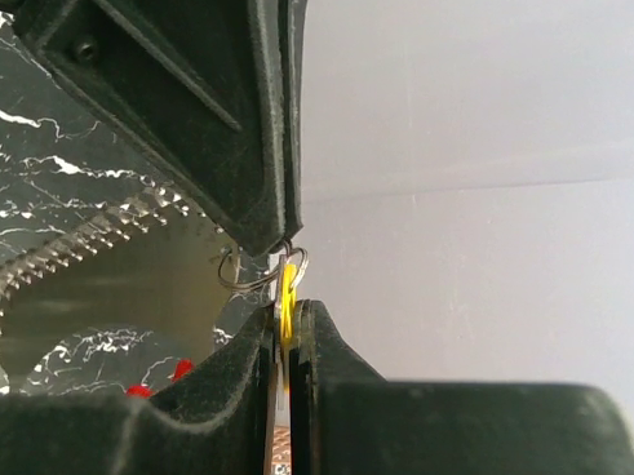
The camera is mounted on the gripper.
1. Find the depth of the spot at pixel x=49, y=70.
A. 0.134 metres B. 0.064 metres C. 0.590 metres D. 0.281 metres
A
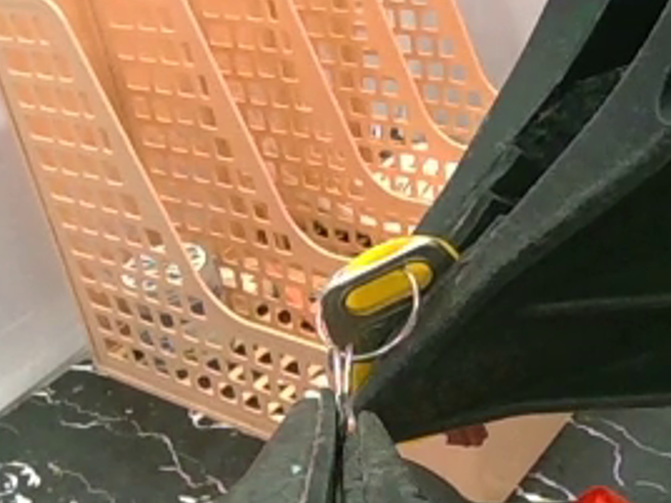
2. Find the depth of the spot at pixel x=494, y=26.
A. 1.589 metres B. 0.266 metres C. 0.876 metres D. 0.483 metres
C
